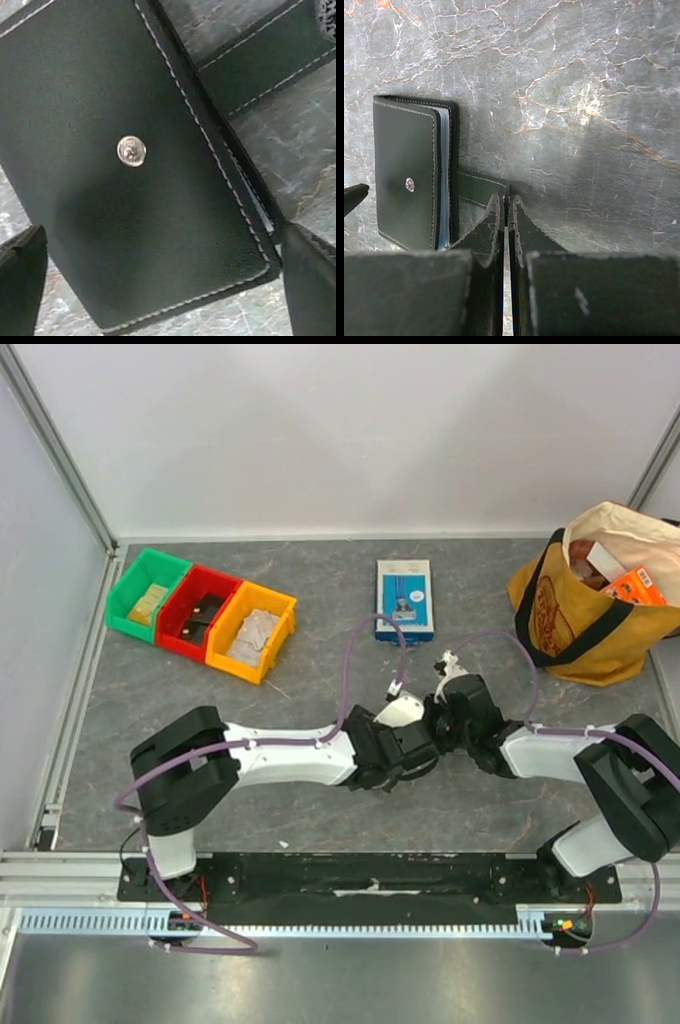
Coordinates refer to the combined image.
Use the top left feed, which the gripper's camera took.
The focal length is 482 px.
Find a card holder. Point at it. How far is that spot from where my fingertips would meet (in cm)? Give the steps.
Where the fingertips would meet: pixel (162, 241), depth ≈ 14.9 cm
Card holder: pixel (102, 128), depth ≈ 14.4 cm
Forward = object depth − fingertip depth = 14.4 − 14.9 = -0.5 cm
Right of the fingertips ≈ -1.8 cm
Down from the fingertips ≈ -3.5 cm
Straight-line distance = √(forward² + right² + down²) = √((-0.5)² + (-1.8)² + (-3.5)²) = 4.0 cm
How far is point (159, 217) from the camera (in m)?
0.146
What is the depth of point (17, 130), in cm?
15.4
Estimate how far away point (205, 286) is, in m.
0.147
